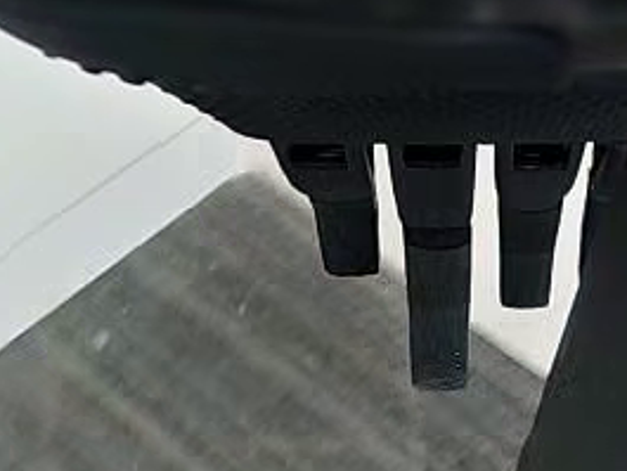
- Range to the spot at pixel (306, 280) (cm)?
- 68.7 centimetres
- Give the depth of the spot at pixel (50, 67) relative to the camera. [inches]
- 22.5 inches
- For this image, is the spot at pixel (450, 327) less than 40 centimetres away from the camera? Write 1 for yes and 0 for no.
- 1
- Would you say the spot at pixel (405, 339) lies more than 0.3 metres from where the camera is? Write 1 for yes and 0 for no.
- 1
